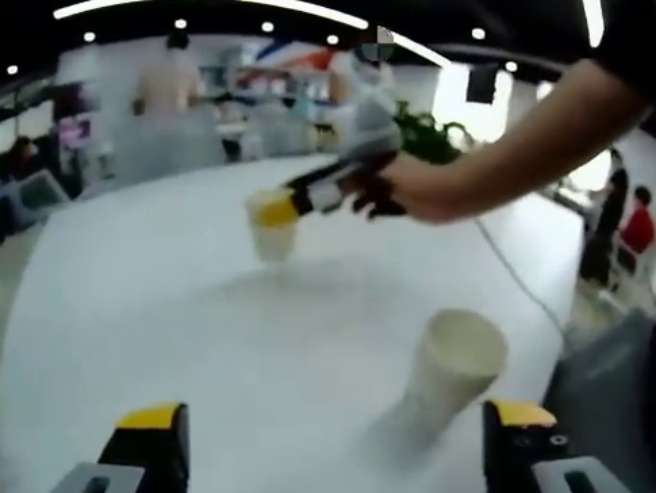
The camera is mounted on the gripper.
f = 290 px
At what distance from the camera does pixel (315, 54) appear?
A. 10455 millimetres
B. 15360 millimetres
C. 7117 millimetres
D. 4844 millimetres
D
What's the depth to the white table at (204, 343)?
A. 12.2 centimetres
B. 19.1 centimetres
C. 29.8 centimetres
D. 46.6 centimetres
C
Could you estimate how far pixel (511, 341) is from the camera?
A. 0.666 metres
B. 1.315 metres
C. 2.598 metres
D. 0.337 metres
D
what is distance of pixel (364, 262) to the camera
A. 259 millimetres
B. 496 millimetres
B
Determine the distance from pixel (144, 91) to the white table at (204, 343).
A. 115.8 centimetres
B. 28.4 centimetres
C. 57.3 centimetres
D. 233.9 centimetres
D
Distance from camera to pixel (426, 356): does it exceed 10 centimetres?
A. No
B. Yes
B
